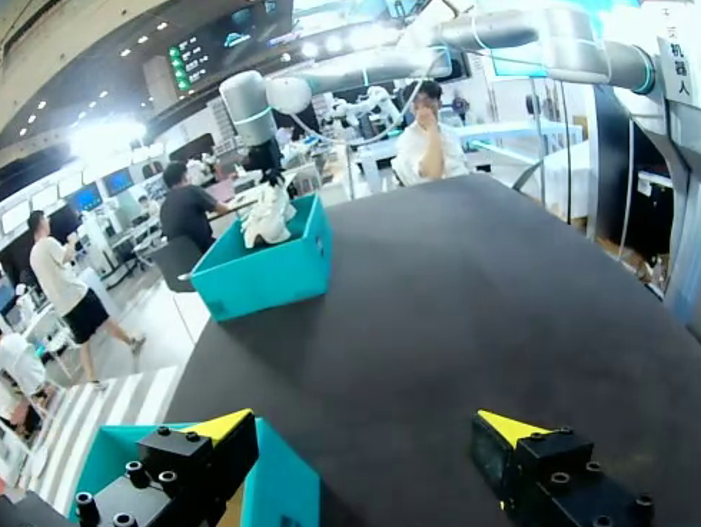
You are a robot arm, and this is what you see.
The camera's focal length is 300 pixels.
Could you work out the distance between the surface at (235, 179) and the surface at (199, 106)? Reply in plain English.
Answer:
Best guess: 4392 millimeters.
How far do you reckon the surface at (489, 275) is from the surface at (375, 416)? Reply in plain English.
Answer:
My estimate is 362 millimeters.
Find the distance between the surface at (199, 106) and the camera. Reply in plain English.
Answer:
About 5875 millimeters from the camera.
